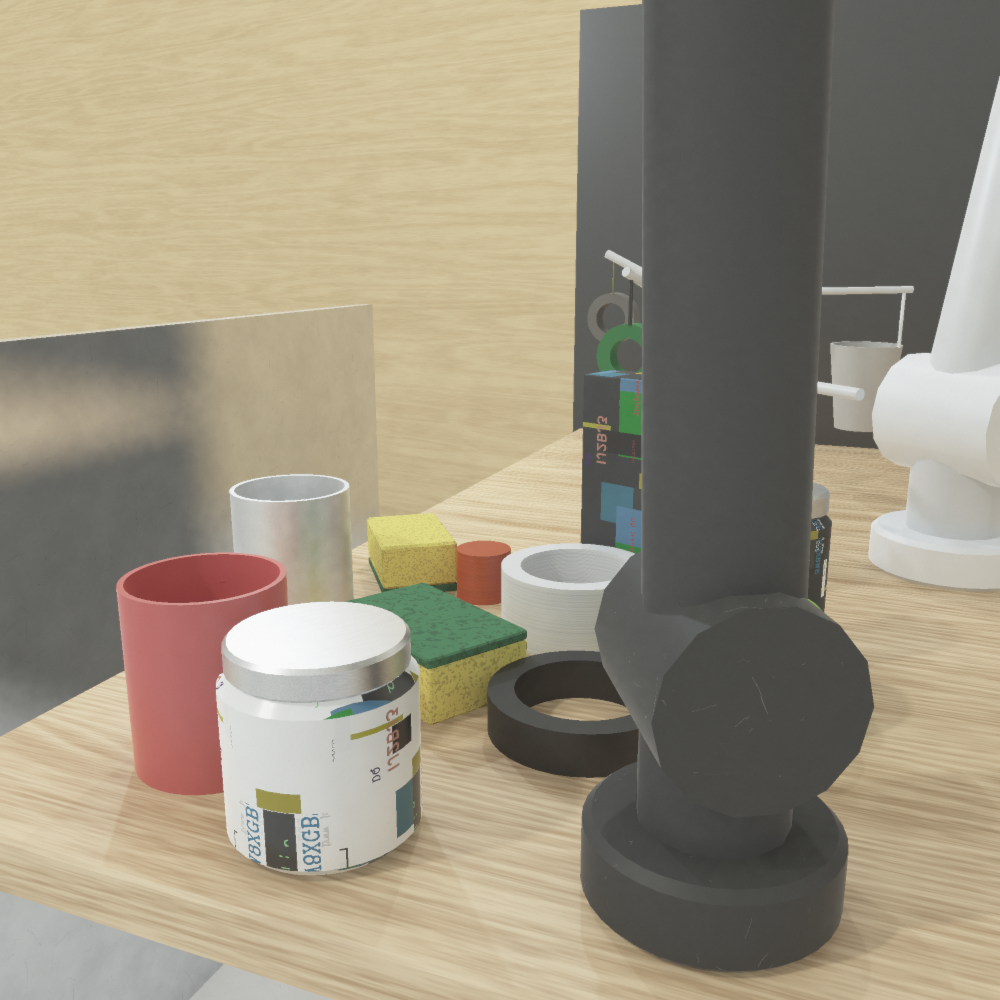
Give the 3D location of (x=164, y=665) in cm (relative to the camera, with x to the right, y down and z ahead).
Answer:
(-15.8, 7.8, 46.2)

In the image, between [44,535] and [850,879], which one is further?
[44,535]

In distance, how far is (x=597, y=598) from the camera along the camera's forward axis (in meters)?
0.625

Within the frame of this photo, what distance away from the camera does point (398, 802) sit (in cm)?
42.2

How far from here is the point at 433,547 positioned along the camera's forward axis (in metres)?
0.749

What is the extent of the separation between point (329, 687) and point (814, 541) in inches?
12.65

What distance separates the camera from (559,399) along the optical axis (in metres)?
3.104

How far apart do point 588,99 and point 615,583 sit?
1105 mm

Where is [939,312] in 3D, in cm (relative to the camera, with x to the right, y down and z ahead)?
(55.6, -23.7, 124.0)

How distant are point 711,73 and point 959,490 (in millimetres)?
562

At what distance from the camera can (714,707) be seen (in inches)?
13.29

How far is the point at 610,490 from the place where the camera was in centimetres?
71.1

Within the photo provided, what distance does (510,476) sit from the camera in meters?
1.149

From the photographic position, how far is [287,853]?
0.408m

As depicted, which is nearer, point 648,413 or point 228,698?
point 648,413

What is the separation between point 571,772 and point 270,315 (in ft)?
3.196

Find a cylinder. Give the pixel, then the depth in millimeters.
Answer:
(480, 571), 726 millimeters
